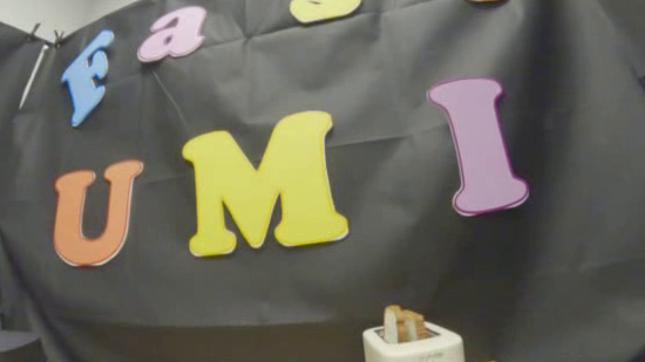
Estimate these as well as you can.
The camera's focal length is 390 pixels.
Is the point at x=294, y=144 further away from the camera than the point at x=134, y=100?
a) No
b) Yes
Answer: a) No
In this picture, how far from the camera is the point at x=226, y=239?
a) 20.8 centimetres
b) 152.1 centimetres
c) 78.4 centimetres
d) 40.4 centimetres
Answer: c) 78.4 centimetres
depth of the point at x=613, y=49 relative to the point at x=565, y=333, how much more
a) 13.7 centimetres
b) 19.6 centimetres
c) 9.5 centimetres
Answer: c) 9.5 centimetres
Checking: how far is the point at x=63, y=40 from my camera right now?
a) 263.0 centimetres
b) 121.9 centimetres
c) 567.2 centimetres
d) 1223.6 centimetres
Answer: b) 121.9 centimetres
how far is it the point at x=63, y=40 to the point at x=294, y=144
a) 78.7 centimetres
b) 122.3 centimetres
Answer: b) 122.3 centimetres
